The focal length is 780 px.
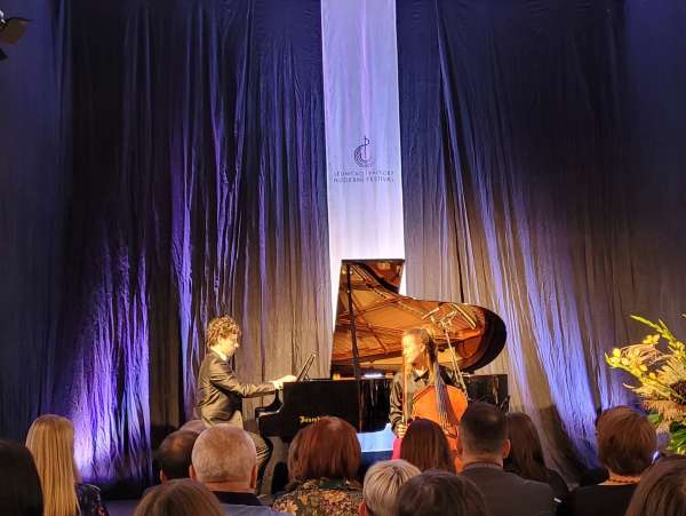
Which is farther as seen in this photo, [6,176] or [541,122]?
[541,122]

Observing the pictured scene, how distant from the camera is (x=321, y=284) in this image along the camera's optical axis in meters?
7.75

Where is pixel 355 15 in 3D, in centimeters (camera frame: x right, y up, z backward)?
(13, 255, -820)

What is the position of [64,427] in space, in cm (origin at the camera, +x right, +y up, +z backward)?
(-108, -66, -302)

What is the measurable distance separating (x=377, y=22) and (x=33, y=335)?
4628 millimetres

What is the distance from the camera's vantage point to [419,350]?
5332 mm

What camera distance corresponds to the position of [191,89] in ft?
25.8

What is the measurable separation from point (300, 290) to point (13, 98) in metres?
3.10

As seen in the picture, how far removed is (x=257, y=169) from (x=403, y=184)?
59.1 inches

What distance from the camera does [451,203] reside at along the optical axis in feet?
26.6

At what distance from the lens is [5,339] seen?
19.7 ft

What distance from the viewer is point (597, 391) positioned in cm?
784

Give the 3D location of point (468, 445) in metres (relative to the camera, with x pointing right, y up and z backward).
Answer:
(0.45, -0.67, -2.79)

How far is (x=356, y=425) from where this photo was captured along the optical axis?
226 inches

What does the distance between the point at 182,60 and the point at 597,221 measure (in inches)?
181

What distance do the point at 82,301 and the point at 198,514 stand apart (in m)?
6.25

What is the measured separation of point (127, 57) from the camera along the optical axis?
7812 millimetres

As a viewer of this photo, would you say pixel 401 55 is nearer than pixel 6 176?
No

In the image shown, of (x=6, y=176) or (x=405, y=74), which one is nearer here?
(x=6, y=176)

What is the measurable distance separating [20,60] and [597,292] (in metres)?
5.91

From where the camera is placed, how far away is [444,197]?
808 cm
